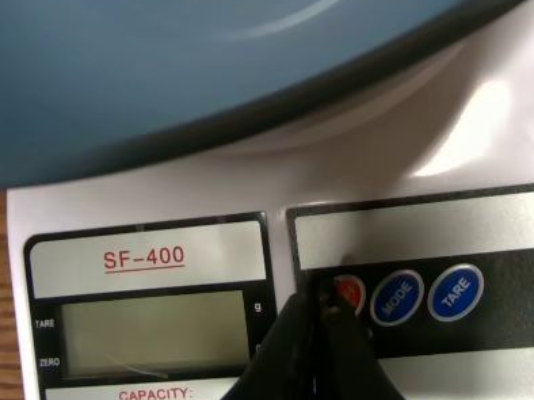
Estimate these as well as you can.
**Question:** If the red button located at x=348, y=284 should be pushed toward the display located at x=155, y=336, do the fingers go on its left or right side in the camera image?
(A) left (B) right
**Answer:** B

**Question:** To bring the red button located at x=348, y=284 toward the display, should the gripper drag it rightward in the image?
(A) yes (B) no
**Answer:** B

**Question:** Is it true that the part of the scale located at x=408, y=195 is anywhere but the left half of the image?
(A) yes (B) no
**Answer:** A

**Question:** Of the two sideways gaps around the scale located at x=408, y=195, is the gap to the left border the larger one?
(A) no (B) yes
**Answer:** B

